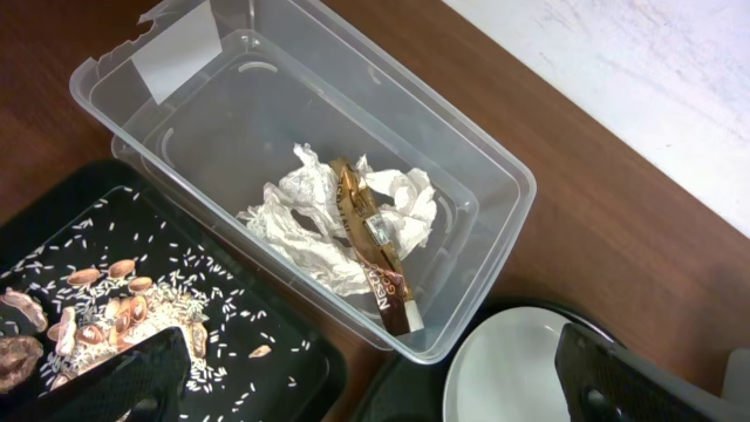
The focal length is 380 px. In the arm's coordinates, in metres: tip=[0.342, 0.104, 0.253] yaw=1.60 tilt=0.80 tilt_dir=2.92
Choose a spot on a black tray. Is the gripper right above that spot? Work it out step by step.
Black tray: pixel (106, 194)
Going straight down, the gripper lands at: (301, 336)
Offset right in the picture ≈ -0.175 m
Offset up in the picture ≈ 0.116 m
Picture right, in the arm's axes = (cos(yaw), sin(yaw)) = (cos(1.60), sin(1.60)) = (-0.029, 1.000)
Picture up, in the arm's axes = (-sin(yaw), cos(yaw)) = (-1.000, -0.029)
Move = offset right × picture right + offset up × picture up = -0.175 × (-0.029, 1.000) + 0.116 × (-1.000, -0.029) = (-0.111, -0.178) m
New position = tip + move = (0.342, 0.104) + (-0.111, -0.178) = (0.231, -0.074) m
Length of the move = √((-0.111)² + (-0.178)²) = 0.210 m
Lined up (within 0.02 m)? 0.210 ≥ 0.02, so no
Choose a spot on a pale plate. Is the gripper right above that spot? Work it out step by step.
Pale plate: pixel (504, 387)
Going straight down, the gripper lands at: (301, 336)
Offset right in the picture ≈ 0.198 m
Offset up in the picture ≈ -0.047 m
Picture right, in the arm's axes = (cos(yaw), sin(yaw)) = (cos(1.60), sin(1.60)) = (-0.029, 1.000)
Picture up, in the arm's axes = (-sin(yaw), cos(yaw)) = (-1.000, -0.029)
Move = offset right × picture right + offset up × picture up = 0.198 × (-0.029, 1.000) + (-0.047) × (-1.000, -0.029) = (0.041, 0.199) m
New position = tip + move = (0.342, 0.104) + (0.041, 0.199) = (0.383, 0.303) m
Length of the move = √(0.041² + 0.199²) = 0.203 m
Lined up (within 0.02 m)? 0.203 ≥ 0.02, so no
